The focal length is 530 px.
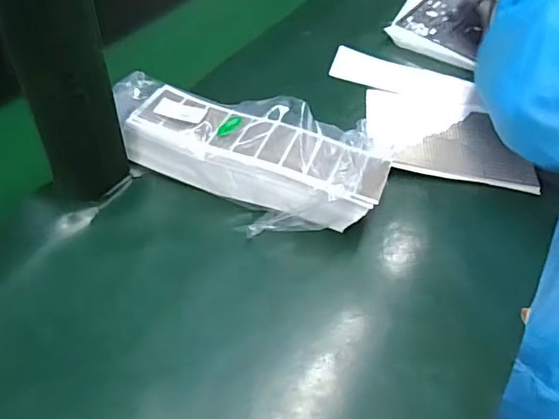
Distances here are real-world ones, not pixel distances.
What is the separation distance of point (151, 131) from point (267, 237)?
5.14 inches

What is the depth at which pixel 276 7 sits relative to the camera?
71.2 cm

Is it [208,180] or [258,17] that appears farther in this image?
[258,17]

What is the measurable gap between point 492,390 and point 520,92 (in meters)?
0.252

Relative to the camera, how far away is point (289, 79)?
605 mm

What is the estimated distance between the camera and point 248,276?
16.88 inches

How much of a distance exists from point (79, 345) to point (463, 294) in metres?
0.295

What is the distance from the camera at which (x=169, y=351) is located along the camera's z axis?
1.249 ft

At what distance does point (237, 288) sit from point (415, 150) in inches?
9.17

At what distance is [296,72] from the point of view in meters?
0.615

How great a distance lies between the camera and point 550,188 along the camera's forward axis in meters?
0.512

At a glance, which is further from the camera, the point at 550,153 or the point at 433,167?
the point at 433,167

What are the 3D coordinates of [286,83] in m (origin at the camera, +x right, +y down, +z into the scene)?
(0.009, -0.141, 0.601)

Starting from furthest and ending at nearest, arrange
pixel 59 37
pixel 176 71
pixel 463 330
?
1. pixel 176 71
2. pixel 463 330
3. pixel 59 37

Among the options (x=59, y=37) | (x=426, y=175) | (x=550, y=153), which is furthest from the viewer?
(x=426, y=175)

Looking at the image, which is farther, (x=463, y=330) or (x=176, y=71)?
(x=176, y=71)

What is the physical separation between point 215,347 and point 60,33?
0.764 feet

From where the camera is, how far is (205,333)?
1.290 ft

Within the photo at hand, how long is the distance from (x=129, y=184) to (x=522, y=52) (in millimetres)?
361

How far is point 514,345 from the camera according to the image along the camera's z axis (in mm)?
404

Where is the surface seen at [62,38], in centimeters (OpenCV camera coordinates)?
(-13.8, -10.9, 35.7)

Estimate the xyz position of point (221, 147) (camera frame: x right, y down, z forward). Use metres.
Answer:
(-0.047, -0.052, 0.452)

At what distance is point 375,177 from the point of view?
1.452 feet
